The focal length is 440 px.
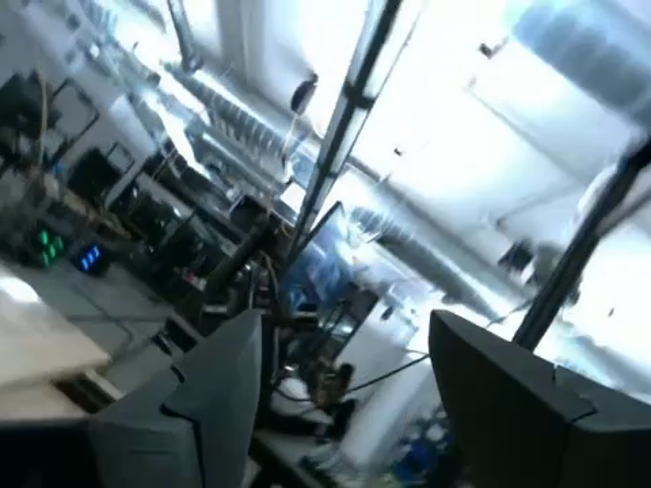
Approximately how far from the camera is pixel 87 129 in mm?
4462

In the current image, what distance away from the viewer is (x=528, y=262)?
399.3 cm

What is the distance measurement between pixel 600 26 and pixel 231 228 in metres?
4.115

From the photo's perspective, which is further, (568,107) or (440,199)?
(440,199)

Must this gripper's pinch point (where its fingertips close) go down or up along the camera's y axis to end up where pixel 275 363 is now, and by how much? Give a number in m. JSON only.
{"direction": "down", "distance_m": 0.171}

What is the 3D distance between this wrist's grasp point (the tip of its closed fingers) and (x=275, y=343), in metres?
0.597

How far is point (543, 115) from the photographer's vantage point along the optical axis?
2.553 metres

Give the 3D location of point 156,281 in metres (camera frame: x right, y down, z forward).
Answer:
(-1.952, 0.430, 4.969)

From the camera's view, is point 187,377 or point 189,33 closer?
point 187,377

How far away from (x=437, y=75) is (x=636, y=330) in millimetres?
2687

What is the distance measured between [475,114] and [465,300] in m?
2.334

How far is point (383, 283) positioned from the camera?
484.1 cm

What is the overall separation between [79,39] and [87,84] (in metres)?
0.429

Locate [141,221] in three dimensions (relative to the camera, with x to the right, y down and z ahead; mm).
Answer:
(-2114, -257, 4942)

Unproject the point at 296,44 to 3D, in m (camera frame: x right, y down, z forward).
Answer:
(-0.220, -1.476, 3.238)

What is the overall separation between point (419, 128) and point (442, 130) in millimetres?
187

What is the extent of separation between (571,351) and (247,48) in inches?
154.29

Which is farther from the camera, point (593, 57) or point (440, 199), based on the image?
point (440, 199)

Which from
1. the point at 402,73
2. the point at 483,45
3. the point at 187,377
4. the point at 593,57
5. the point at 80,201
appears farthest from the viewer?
the point at 80,201

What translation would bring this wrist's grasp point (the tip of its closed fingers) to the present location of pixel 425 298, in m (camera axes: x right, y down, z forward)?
(1.077, 0.581, 4.745)

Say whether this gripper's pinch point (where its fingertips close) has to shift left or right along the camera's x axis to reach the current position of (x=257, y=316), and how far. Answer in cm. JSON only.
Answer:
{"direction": "left", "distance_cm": 2.1}

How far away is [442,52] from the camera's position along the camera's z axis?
250.6 centimetres

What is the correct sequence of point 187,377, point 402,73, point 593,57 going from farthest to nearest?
point 402,73 → point 593,57 → point 187,377

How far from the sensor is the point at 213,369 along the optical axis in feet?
0.238

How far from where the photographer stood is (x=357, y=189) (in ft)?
14.321

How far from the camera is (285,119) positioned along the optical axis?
420.2 centimetres

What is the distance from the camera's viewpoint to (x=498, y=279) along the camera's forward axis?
4409mm
